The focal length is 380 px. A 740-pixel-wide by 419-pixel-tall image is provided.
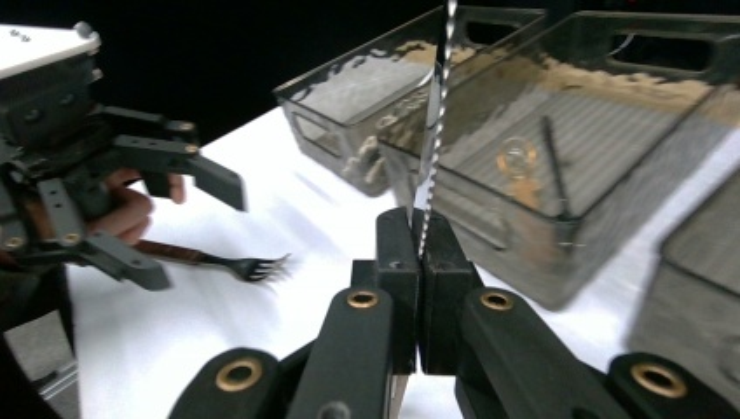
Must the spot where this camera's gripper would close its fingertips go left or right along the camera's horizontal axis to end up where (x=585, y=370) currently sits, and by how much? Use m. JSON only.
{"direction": "right", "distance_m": 0.021}

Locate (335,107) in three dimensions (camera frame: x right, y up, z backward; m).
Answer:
(-0.041, 0.124, -0.459)

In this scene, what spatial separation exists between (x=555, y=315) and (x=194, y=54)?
100.2cm

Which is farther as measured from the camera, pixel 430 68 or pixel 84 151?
pixel 430 68

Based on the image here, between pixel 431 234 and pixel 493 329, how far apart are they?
0.034 meters

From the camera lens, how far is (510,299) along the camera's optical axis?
7.0cm

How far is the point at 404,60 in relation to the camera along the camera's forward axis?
19.36 inches

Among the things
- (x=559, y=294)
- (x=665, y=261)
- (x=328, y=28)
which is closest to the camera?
(x=665, y=261)

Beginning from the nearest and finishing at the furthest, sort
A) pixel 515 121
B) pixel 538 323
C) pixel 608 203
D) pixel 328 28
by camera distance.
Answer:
pixel 538 323 < pixel 608 203 < pixel 515 121 < pixel 328 28

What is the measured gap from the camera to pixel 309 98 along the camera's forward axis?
43.5 cm

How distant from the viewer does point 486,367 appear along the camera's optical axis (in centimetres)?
6.0

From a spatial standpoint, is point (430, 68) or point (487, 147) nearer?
point (487, 147)

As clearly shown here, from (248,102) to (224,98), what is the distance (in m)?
0.068

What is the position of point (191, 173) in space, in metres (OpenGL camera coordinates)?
(-0.110, 0.022, -0.233)

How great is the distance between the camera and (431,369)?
8.1 centimetres

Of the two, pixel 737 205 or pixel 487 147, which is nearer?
pixel 737 205

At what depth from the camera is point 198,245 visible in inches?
14.50

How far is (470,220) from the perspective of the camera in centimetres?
26.6

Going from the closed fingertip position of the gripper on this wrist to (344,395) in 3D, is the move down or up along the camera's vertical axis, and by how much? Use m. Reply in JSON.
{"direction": "down", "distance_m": 0.017}

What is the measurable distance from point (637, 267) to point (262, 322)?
9.97 inches

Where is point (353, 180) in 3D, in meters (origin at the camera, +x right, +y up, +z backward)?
(-0.016, 0.028, -0.363)

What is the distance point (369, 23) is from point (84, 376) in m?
1.186

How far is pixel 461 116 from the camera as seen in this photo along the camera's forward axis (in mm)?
331

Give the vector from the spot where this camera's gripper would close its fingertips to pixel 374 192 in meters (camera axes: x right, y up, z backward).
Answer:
(-0.005, 0.022, -0.237)

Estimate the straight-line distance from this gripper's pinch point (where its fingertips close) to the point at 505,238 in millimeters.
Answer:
128

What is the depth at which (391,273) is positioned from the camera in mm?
76

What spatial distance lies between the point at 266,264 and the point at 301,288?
4.8 cm
